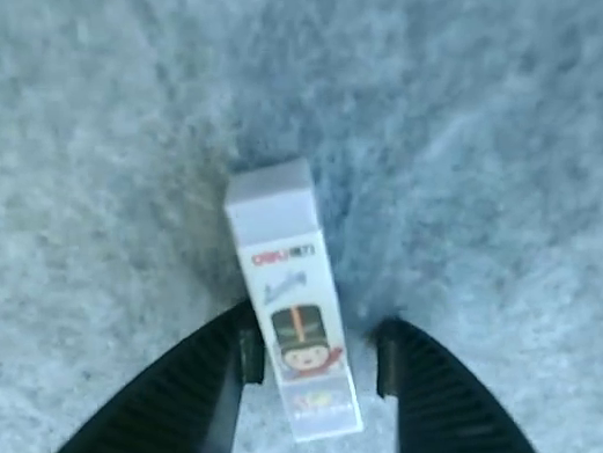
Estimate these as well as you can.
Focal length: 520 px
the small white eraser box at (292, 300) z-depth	103 mm
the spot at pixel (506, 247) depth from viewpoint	111 mm
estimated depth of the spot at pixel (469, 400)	94 mm
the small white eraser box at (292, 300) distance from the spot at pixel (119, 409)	36 mm
